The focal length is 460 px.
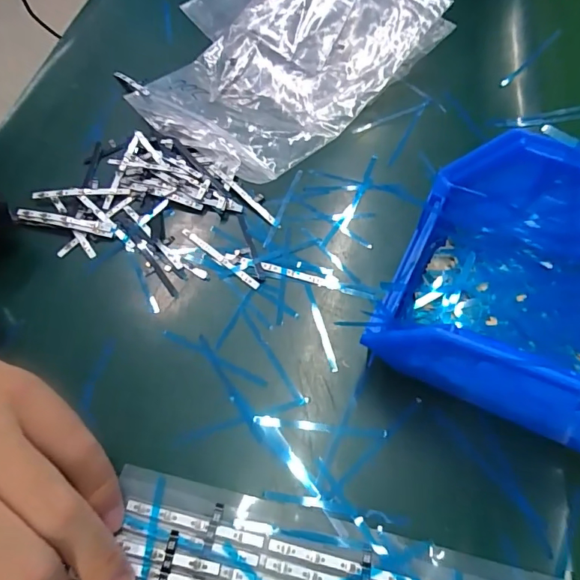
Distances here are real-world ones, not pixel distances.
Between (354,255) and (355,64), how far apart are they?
0.476 feet

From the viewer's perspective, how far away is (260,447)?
210 mm

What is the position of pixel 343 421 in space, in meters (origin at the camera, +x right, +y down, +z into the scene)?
(0.025, 0.060, 0.214)

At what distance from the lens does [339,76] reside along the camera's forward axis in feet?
1.023

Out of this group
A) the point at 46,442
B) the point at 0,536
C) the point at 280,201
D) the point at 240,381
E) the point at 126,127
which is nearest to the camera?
the point at 0,536

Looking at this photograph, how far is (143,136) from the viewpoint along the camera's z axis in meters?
0.300

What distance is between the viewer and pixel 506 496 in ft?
0.646

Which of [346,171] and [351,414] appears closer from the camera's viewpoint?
[351,414]

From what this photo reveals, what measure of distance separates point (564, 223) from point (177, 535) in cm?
22.2

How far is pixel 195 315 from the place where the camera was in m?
0.243

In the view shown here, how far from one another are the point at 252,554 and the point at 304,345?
3.67 inches

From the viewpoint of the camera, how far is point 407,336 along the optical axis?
17.3 centimetres

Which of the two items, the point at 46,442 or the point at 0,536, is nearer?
the point at 0,536

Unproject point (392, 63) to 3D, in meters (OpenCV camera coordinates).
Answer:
(0.068, -0.151, 0.302)

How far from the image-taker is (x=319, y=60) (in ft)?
1.041

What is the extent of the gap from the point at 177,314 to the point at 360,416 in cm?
10.7

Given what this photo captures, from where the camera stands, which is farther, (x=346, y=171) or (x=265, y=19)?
(x=265, y=19)

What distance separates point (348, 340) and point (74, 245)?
6.61 inches

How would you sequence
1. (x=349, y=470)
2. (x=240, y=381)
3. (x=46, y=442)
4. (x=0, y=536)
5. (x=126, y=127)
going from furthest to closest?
(x=126, y=127) > (x=240, y=381) > (x=349, y=470) > (x=46, y=442) > (x=0, y=536)

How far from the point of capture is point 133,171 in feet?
0.938

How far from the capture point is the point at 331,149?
0.292m

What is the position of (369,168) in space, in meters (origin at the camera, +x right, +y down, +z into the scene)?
(0.050, -0.078, 0.291)

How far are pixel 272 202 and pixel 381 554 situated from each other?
18.8cm
